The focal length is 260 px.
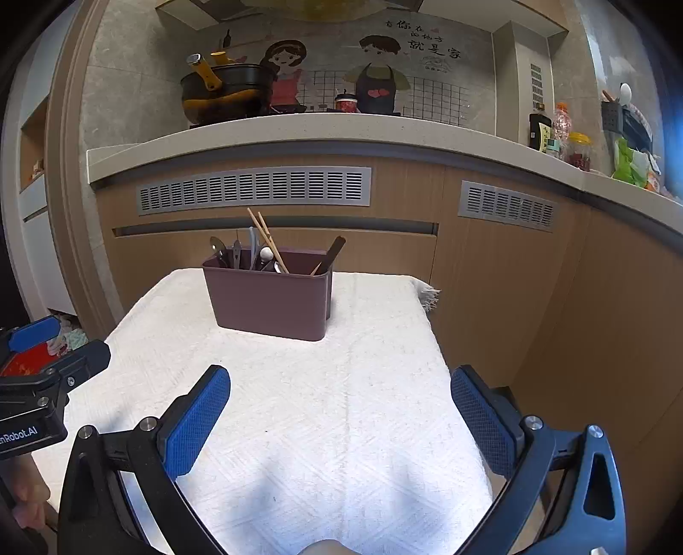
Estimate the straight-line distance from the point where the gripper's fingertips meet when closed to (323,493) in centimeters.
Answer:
15.0

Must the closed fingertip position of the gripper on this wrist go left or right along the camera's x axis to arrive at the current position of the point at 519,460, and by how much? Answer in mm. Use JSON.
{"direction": "right", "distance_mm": 51}

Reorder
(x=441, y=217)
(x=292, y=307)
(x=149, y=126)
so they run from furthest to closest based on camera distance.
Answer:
(x=149, y=126) > (x=441, y=217) > (x=292, y=307)

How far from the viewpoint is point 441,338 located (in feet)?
2.161

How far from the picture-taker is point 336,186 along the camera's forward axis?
494 millimetres

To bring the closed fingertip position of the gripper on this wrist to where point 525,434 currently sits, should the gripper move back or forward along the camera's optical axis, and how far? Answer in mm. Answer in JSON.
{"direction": "back", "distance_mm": 71}

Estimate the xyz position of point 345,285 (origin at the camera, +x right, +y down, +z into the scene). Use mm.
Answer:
(10, -9, 522)

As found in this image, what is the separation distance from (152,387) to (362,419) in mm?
267

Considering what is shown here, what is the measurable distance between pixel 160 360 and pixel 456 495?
400mm

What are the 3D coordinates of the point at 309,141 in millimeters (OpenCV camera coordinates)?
(-59, -285, 446)

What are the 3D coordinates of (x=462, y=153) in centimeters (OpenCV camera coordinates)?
(24.4, -27.2, 43.2)

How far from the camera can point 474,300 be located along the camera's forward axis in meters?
0.600

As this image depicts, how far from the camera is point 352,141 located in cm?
44.4

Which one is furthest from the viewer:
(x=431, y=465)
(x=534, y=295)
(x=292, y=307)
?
(x=534, y=295)

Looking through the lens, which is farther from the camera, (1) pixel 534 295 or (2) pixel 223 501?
(1) pixel 534 295

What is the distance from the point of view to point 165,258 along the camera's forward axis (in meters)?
0.579

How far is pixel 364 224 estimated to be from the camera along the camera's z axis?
1.760 feet

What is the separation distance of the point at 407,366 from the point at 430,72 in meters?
1.114

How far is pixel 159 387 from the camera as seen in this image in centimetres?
26.2

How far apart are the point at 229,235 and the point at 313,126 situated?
30.2 centimetres

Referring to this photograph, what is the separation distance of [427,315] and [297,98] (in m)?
0.946

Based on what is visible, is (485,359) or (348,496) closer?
(348,496)

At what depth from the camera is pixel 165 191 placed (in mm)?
496

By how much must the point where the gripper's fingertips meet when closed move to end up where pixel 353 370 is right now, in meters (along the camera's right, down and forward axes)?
(0.015, 0.064, 0.190)

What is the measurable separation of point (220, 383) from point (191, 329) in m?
0.333

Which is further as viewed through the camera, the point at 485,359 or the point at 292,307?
the point at 485,359

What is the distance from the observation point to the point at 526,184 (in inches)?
17.88
